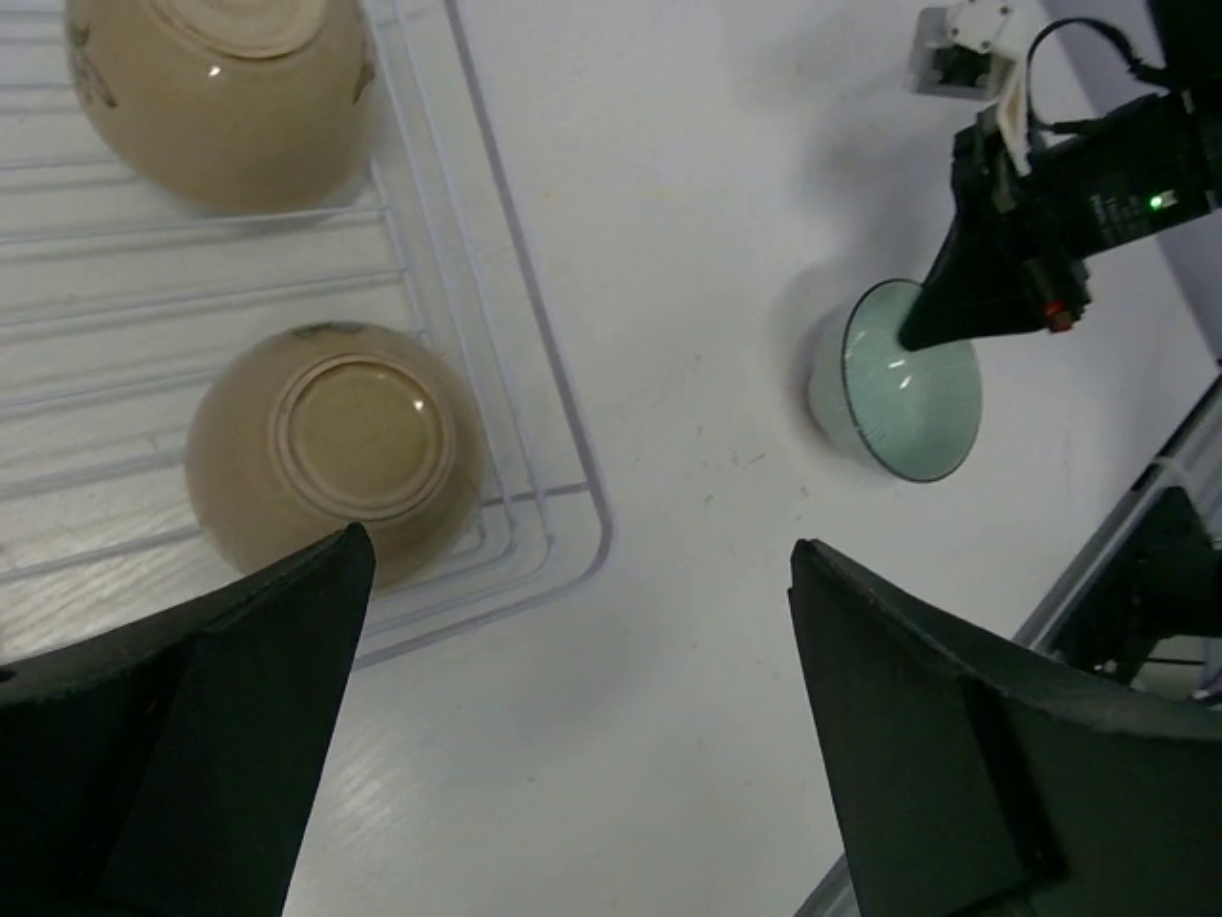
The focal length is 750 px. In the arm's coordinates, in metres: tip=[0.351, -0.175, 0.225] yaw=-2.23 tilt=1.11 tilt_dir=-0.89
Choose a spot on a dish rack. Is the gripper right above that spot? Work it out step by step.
Dish rack: pixel (134, 291)
Where the gripper would land: (433, 572)
Offset right in the picture ~ -0.118 m
Offset up in the picture ~ 0.115 m
Picture right, in the arm's axes = (cos(yaw), sin(yaw)) = (cos(-2.23), sin(-2.23)) = (-0.612, -0.790)
Picture up, in the arm's axes = (-sin(yaw), cos(yaw)) = (0.790, -0.612)
Move = offset right * picture right + offset up * picture up = -0.118 * (-0.612, -0.790) + 0.115 * (0.790, -0.612) = (0.163, 0.023) m
New position = tip + move = (0.351, -0.175) + (0.163, 0.023) = (0.514, -0.152) m
Distance to move = sqrt(0.163**2 + 0.023**2) = 0.165 m
Lined up (within 0.02 m)? 0.165 >= 0.02, so no
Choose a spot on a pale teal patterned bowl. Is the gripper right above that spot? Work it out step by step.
Pale teal patterned bowl: pixel (902, 409)
Where the gripper would land: (433, 572)
Offset right in the picture ~ 0.283 m
Offset up in the picture ~ 0.104 m
Picture right, in the arm's axes = (cos(yaw), sin(yaw)) = (cos(-2.23), sin(-2.23)) = (-0.612, -0.790)
Picture up, in the arm's axes = (-sin(yaw), cos(yaw)) = (0.790, -0.612)
Move = offset right * picture right + offset up * picture up = 0.283 * (-0.612, -0.790) + 0.104 * (0.790, -0.612) = (-0.091, -0.287) m
New position = tip + move = (0.351, -0.175) + (-0.091, -0.287) = (0.260, -0.462) m
Distance to move = sqrt((-0.091)**2 + (-0.287)**2) = 0.301 m
Lined up (within 0.02 m)? 0.301 >= 0.02, so no
